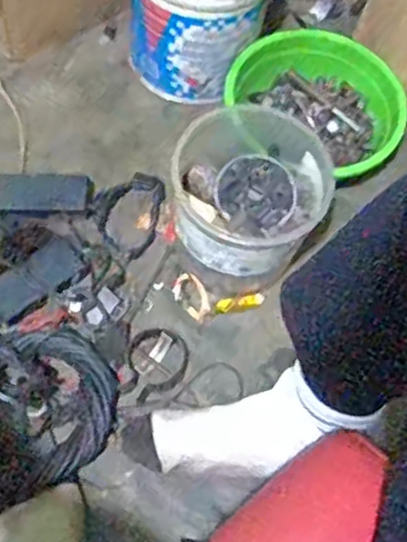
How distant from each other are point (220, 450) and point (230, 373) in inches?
4.29

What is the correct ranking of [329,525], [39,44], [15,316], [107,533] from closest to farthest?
[329,525], [107,533], [15,316], [39,44]

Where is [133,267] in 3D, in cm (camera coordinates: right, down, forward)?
(-8.7, -0.5, 89.2)

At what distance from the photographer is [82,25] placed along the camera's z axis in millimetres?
1007

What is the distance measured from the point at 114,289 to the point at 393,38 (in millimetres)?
470

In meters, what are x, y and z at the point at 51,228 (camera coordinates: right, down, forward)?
(-0.186, -0.052, 0.883)

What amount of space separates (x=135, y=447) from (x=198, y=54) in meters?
0.49

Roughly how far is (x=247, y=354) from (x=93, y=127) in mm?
411

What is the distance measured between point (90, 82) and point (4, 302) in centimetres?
36.9

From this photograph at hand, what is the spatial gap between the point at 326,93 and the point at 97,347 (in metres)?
0.46

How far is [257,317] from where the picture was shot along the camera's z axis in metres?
0.87

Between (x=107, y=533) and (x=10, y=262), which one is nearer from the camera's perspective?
(x=107, y=533)

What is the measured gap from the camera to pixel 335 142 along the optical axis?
94.9 centimetres

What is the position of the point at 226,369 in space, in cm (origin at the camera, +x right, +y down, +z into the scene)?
(2.7, 11.4, 84.7)

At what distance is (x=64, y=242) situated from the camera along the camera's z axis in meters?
0.88

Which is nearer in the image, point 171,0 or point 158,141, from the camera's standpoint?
point 171,0

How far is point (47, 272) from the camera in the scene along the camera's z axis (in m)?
0.86

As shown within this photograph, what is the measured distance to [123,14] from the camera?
100.1 cm

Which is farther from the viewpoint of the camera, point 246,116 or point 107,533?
point 246,116

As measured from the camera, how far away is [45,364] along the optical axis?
0.80 meters

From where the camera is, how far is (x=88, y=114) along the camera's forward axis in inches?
40.66

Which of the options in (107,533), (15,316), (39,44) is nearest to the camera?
(107,533)

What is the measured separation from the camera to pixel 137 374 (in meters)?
0.81
